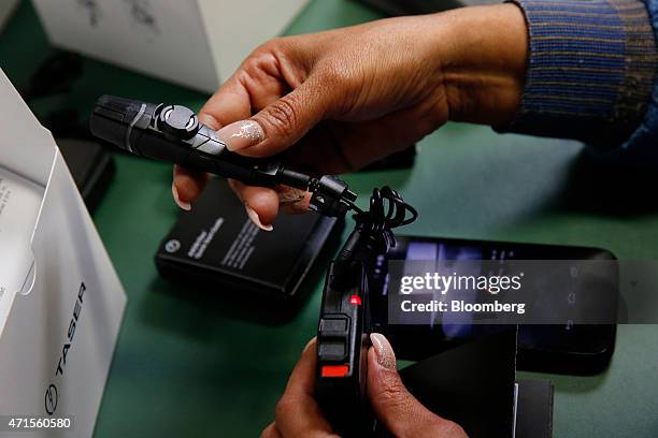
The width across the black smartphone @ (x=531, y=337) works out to 6.3 cm.
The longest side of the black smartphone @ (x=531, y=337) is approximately 12.3 cm.
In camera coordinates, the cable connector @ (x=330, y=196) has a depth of 54.5 cm.
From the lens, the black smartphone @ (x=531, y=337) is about 57.1 cm away.
